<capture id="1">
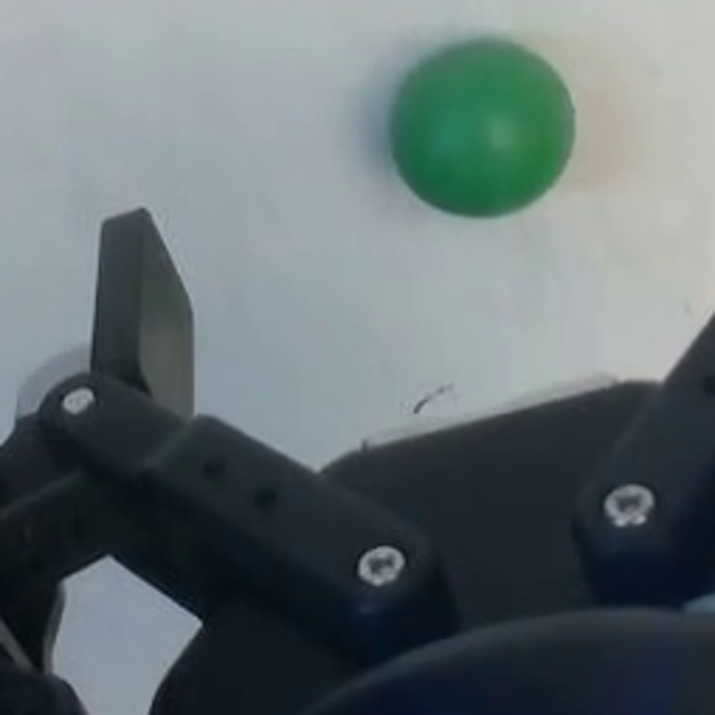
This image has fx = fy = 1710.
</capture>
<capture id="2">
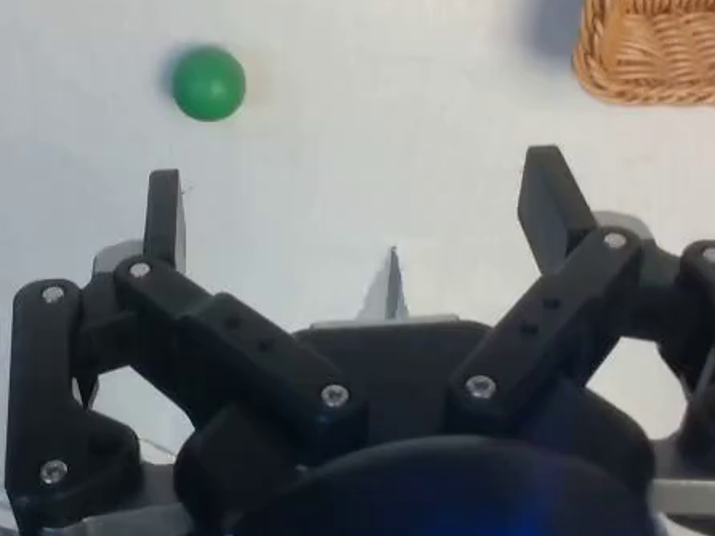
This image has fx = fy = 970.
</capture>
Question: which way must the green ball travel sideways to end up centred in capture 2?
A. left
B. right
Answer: B. right

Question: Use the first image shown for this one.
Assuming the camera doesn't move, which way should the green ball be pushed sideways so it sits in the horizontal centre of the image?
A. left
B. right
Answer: A. left

